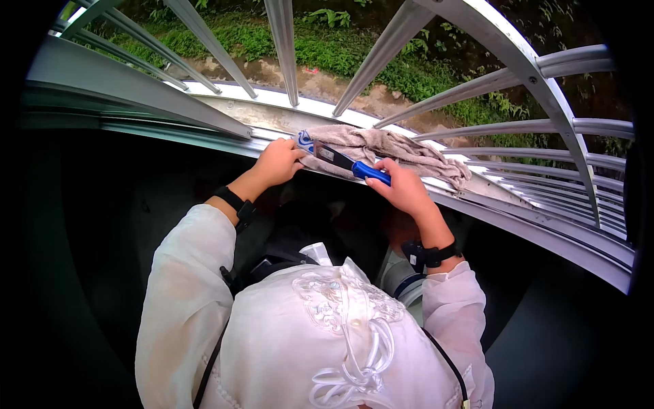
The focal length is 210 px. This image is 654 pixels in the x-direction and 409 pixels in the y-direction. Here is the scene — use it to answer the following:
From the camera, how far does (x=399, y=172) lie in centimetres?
34.0

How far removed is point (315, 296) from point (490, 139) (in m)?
2.915

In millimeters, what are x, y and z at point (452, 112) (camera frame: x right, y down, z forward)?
(1512, -958, 1933)

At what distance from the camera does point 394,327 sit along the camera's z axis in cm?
18.7

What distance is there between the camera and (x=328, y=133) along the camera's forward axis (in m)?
0.478

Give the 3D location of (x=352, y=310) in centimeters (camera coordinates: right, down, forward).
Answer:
(3.5, 13.2, 21.3)

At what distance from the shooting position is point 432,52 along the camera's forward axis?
151.7cm

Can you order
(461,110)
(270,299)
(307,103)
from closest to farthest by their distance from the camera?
(270,299)
(307,103)
(461,110)

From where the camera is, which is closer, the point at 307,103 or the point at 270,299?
the point at 270,299

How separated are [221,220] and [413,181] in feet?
1.030

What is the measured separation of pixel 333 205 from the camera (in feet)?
4.231

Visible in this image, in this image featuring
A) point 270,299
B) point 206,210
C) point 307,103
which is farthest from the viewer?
point 307,103

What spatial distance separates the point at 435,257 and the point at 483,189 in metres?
0.510

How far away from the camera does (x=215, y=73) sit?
5.523 ft

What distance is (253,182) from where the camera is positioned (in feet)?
1.152

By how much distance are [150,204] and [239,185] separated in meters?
2.072

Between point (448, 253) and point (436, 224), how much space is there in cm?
5.7

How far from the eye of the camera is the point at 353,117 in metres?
0.517

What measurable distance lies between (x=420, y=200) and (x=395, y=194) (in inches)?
1.77

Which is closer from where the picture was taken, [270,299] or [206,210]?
[270,299]

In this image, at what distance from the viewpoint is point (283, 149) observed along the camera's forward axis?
0.410 m

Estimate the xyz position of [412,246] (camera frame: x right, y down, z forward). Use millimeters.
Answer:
(166, 93, 351)
